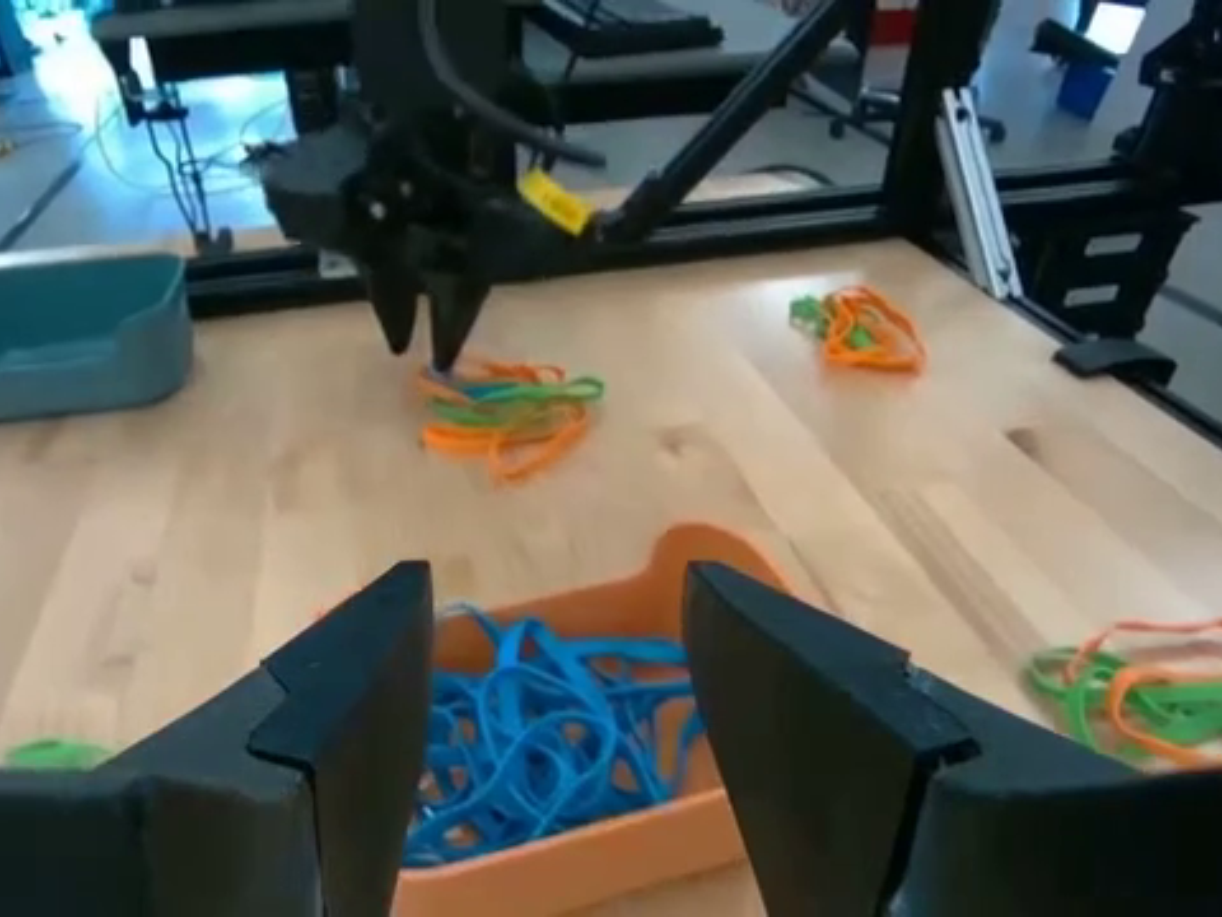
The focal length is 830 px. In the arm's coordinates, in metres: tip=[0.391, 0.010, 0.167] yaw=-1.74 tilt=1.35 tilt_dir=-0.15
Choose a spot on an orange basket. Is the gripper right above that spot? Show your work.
Orange basket: at (668, 841)
Where the gripper would land: below the image
Offset right in the image ≈ 0.026 m
Offset up in the image ≈ 0.044 m
Image right, in the arm's axes = (cos(yaw), sin(yaw)) = (cos(-1.74), sin(-1.74)) = (-0.168, -0.986)
Image up, in the arm's axes = (-sin(yaw), cos(yaw)) = (0.986, -0.168)
Move = offset right × image right + offset up × image up = 0.026 × (-0.168, -0.986) + 0.044 × (0.986, -0.168) = (0.039, -0.033) m
New position = tip + move = (0.391, 0.010) + (0.039, -0.033) = (0.430, -0.023) m
Distance to move = √(0.039² + (-0.033)²) = 0.051 m
Lined up (within 0.02 m)? 0.051 ≥ 0.02, so no
